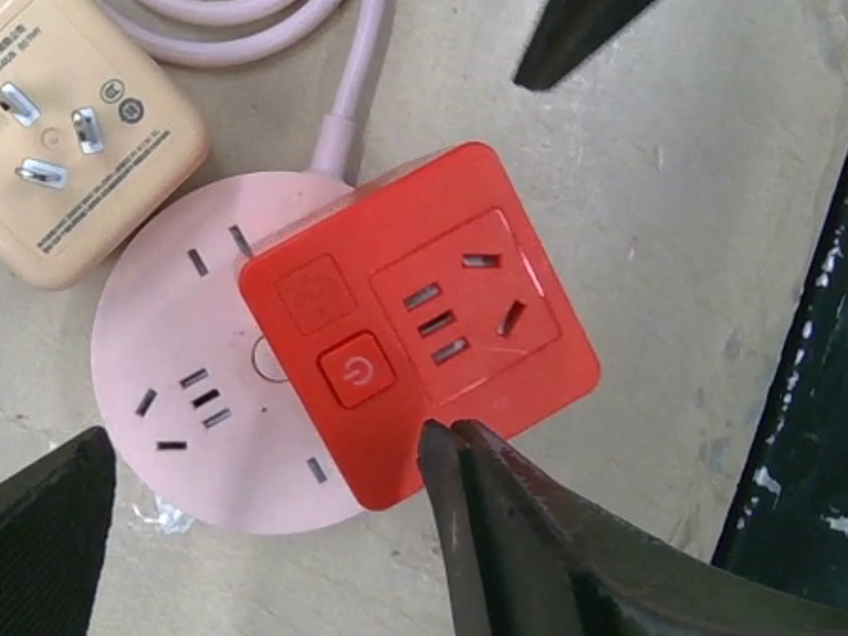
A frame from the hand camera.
### If the round pink socket were shoved straight away from the red square socket adapter, which way would it slide in the camera's view, left or right?
A) right
B) left
B

### If you number the objects in this photo along a horizontal line so that the beige square plug block at (42,125) gets a larger number than the round pink socket, do you start counting from the right or left?
A) left
B) right
B

### To line the red square socket adapter up horizontally with the beige square plug block at (42,125) in the image, which way should it slide, right or left?
A) right
B) left
B

